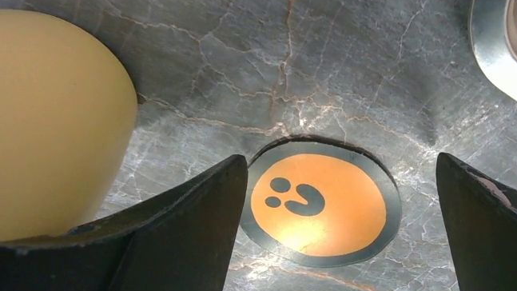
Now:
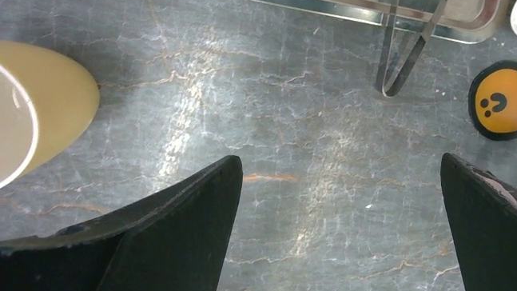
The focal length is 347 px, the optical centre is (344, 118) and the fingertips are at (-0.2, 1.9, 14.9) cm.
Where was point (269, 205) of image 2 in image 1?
out of view
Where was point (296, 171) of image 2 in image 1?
[380, 286]
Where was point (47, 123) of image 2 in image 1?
out of view
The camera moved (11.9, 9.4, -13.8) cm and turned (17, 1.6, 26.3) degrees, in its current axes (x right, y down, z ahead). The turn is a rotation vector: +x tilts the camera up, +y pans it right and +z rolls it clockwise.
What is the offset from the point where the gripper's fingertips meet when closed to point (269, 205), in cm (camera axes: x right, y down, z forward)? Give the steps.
Same point in image 1: out of view, so can't triangulate
Depth ≈ 31.9 cm
Right of the camera = (x - centre x) × depth / focal length = (269 - 344) × 31.9 / 347 = -6.9 cm
Down from the camera = (y - centre y) × depth / focal length = (205 - 118) × 31.9 / 347 = 8.0 cm
From the fingertips = (right, down, depth) - fingertips = (-6.9, 8.0, 31.9) - (-0.2, 1.9, 14.9) = (-6.7, 6.1, 17.0) cm
If I closed now, would that point be between the fingertips? no
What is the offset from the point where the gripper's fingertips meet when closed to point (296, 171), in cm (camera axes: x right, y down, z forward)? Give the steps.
Same point in image 1: (380, 286)
Lens distortion: small
With the camera's turn undone = (380, 286) rotated by (-17, -1.6, -26.3) degrees = (488, 392)
Disparity in y = 392 - 171 = 221 px
Pixels from centre = 392 - 118 = 274 px
Depth = (focal length × move down - pixels from centre × move ahead) / disparity = (347 × 9.4 - 274 × (-13.8)) / 221 = (3261.8 - (-3781.2)) / 221 = 7043 / 221 = 31.9 cm
Right of the camera = (x - centre x) × depth / focal length = (296 - 344) × 31.9 / 347 = -4.4 cm
Down from the camera = (y - centre y) × depth / focal length = (171 - 118) × 31.9 / 347 = 4.9 cm
From the fingertips = (right, down, depth) - fingertips = (-4.4, 4.9, 31.9) - (-0.2, 1.9, 14.9) = (-4.2, 3.0, 17.0) cm
If I closed now, would that point be between the fingertips? no
